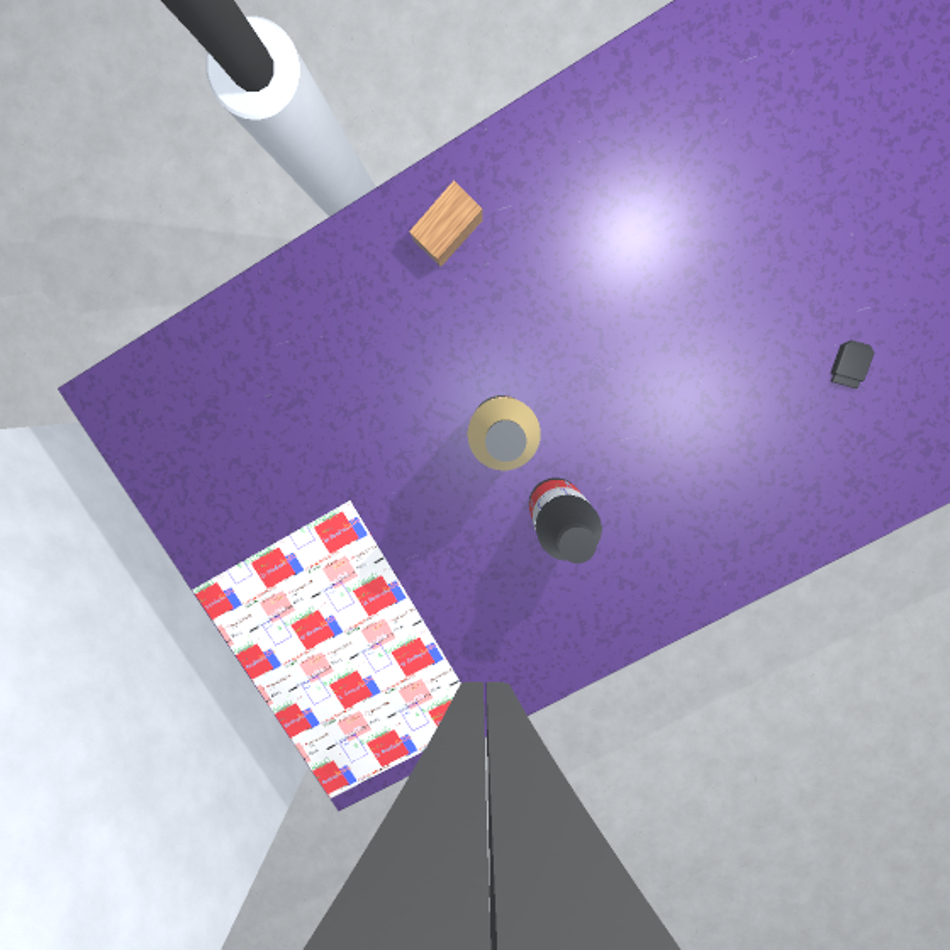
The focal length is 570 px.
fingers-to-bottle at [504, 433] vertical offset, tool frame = up: 17 mm
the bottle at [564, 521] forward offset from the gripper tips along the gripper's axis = 350 mm
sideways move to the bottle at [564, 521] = right: 71 mm
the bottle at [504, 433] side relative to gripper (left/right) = right
